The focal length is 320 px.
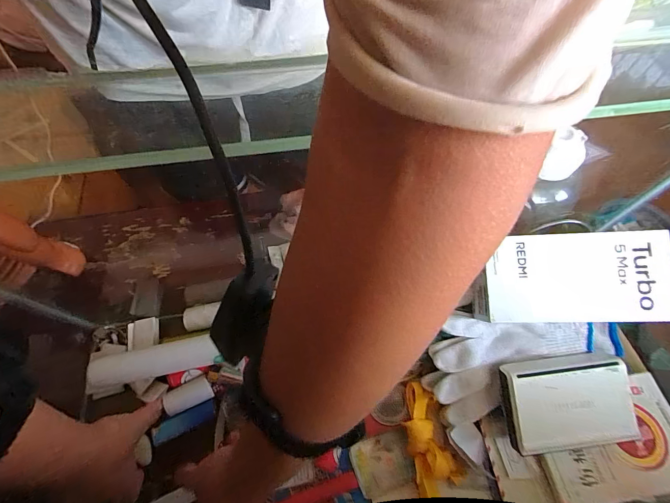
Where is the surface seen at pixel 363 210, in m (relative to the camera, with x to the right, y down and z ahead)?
(0.009, -0.014, 0.107)

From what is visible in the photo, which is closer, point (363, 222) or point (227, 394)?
point (363, 222)

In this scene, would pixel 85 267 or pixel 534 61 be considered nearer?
pixel 534 61

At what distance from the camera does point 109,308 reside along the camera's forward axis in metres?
0.479

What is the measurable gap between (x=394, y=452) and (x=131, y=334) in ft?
1.266

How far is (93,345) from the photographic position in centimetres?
44.9

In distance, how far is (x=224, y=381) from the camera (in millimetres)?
419

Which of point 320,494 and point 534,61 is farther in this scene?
point 320,494

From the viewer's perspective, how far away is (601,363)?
1.212 feet

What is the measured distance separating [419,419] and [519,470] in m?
0.123

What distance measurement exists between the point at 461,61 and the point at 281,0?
0.367 metres

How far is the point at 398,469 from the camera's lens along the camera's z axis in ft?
1.268

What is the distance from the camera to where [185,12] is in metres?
0.324

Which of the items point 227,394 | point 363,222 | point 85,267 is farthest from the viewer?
point 85,267

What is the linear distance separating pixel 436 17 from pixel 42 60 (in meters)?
1.107

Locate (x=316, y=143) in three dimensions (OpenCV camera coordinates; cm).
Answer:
(-0.7, -4.3, 12.8)

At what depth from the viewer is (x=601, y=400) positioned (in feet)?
1.132

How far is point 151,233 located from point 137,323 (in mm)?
167

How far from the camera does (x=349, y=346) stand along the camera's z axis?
124 mm

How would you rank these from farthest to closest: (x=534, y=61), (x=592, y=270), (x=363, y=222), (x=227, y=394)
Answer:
(x=227, y=394), (x=592, y=270), (x=363, y=222), (x=534, y=61)

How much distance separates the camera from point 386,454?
39.2cm

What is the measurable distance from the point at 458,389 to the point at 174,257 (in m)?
0.468

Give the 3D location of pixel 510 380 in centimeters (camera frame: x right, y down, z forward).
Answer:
(19.3, 14.1, 35.4)
